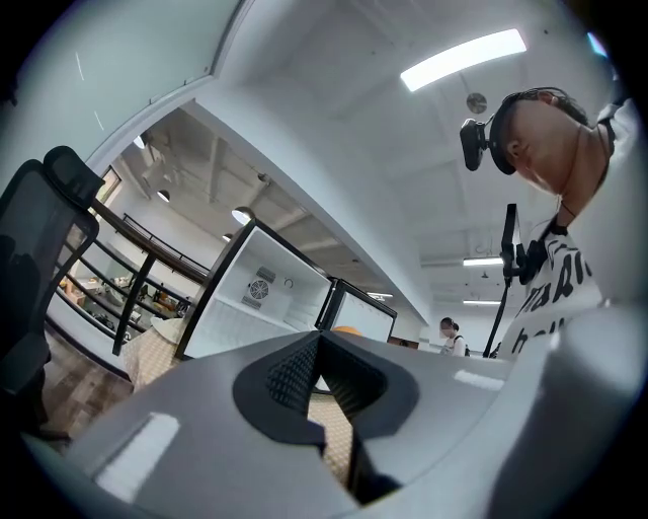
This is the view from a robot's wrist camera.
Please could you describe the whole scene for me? This is a wide, fisheye view from a gripper, with its black jaws at the bottom and an open box-like unit with a white interior beyond them. A person wearing a head-mounted device and a white top with black lettering is on the right, and someone else is in the background. A black office chair and a dark railing are on the left, under a white ceiling with bright lights.
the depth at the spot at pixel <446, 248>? 10.4 feet.
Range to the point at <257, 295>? 2.0 feet.
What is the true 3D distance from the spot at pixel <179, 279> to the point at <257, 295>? 19.2 feet.
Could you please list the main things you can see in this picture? I can see a black gripper, an open box-like unit with a white interior, a black office chair, a dark railing, ceiling lights, a person wearing a head-mounted device, and another person in the background.
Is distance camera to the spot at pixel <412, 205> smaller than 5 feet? No.
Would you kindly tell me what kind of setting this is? It is an indoor space with white walls, a high white ceiling with bright lights, and a dark railing to one side.
